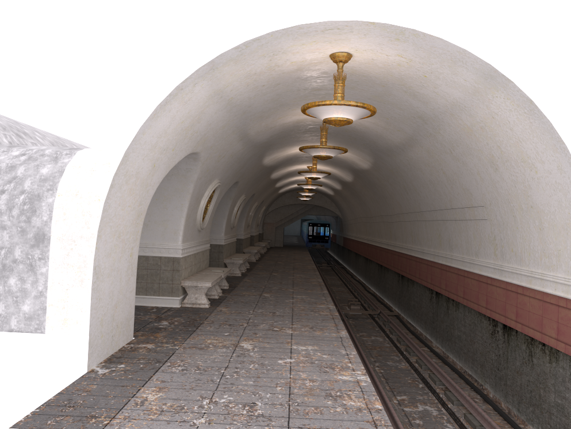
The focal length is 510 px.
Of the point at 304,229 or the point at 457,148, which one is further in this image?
the point at 304,229

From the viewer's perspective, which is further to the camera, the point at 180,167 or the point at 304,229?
the point at 304,229

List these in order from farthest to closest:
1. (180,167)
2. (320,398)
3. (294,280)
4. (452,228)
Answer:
1. (294,280)
2. (452,228)
3. (180,167)
4. (320,398)

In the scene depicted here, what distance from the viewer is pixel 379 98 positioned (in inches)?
339

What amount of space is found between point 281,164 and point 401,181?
5.56 m

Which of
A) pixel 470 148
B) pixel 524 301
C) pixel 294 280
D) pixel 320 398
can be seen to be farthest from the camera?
pixel 294 280

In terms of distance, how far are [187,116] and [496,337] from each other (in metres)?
6.20

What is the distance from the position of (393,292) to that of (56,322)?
12.4 meters

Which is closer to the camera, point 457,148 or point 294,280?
point 457,148

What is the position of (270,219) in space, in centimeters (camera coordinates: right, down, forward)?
(-104, 36, 3545)

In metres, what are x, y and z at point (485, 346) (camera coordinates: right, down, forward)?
(3.56, 2.34, 9.06)

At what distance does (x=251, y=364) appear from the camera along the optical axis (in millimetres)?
6198

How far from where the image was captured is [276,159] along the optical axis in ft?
52.7

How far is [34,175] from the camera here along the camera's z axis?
7614mm

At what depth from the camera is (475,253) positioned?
9455 mm

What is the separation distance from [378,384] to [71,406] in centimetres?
509

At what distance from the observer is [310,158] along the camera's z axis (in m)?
17.6

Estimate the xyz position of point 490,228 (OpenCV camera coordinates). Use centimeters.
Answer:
(347, 24, 862)

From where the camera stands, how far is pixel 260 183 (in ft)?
64.6

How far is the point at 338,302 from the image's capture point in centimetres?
1891

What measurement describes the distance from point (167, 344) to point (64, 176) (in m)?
2.95

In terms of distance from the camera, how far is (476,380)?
9.26 metres

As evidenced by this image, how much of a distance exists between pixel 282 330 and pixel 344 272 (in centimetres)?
2201
